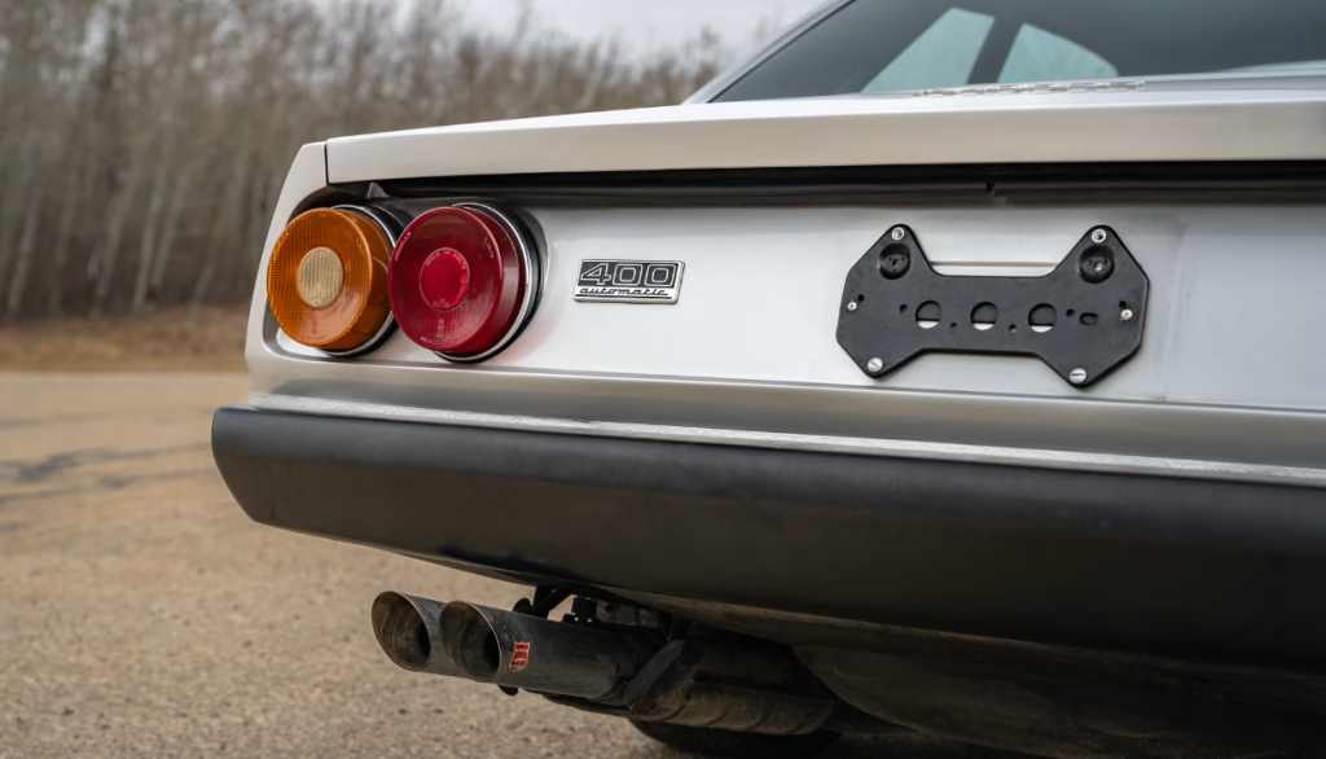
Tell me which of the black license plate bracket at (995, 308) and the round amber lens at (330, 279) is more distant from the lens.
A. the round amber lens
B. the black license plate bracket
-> A.
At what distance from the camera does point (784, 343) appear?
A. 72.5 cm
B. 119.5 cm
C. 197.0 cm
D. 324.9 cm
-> B.
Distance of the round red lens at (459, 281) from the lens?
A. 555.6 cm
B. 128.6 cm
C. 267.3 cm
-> B.
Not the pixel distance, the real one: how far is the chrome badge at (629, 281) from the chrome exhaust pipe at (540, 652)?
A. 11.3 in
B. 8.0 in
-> A.
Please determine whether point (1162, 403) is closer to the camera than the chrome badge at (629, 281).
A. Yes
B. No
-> A.
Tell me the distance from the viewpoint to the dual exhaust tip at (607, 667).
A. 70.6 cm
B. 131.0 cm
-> B.
